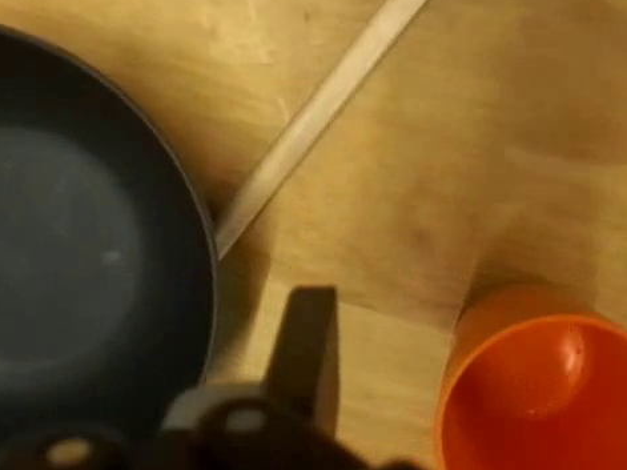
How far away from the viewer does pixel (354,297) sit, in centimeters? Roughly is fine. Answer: 38cm
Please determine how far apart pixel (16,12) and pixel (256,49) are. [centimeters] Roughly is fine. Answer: 9cm
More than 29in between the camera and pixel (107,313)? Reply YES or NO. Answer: NO
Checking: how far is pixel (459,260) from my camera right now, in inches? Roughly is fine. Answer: 15in
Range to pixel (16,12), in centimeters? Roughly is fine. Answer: 37cm
